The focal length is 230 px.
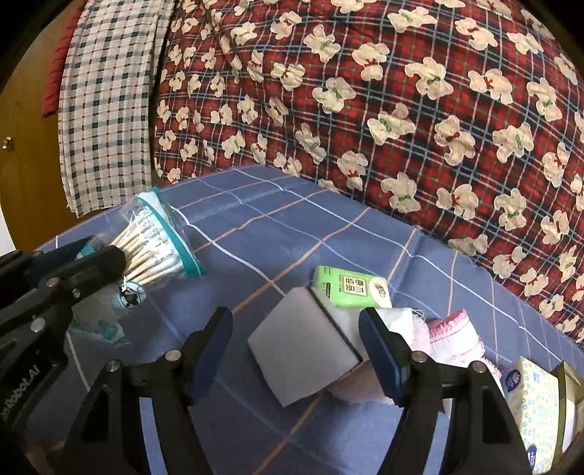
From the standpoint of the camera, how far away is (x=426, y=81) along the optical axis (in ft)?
0.693

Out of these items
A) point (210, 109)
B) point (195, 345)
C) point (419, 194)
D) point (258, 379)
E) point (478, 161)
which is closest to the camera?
point (195, 345)

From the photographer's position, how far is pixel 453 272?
27.6 cm

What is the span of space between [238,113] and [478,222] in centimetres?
56.7

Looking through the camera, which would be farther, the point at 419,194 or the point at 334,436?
the point at 419,194

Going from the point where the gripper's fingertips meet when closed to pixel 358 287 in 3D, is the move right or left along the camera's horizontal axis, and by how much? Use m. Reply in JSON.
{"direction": "right", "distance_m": 0.053}

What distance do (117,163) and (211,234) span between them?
0.691 meters

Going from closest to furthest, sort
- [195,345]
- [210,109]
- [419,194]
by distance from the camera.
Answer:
1. [195,345]
2. [419,194]
3. [210,109]

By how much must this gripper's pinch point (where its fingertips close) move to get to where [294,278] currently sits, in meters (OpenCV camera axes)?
(-0.002, -0.011, 0.084)

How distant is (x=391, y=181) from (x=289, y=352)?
32.6 centimetres

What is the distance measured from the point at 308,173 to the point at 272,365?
401 millimetres

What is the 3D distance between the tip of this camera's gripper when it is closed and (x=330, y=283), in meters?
0.062

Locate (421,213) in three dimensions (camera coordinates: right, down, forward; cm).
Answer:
(21.4, -6.5, 33.4)

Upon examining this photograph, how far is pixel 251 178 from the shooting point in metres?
0.404

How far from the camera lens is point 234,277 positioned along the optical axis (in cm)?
20.1

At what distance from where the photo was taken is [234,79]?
0.422 metres

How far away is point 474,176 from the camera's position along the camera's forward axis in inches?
9.61

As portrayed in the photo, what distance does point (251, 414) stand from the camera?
0.364 ft

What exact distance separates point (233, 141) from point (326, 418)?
23.44 inches

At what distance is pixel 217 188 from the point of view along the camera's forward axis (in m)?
0.346

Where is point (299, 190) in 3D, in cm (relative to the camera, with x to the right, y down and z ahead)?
(0.9, -10.9, 39.0)

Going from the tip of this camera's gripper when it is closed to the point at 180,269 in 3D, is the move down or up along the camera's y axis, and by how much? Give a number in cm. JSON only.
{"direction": "up", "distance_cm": 2.6}

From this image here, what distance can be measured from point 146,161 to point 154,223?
745mm

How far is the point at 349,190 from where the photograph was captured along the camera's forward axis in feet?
1.326

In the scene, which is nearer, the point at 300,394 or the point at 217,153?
the point at 300,394

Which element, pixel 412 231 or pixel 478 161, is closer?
pixel 478 161

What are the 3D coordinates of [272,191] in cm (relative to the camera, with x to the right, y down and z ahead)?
(-3.9, -10.2, 37.1)
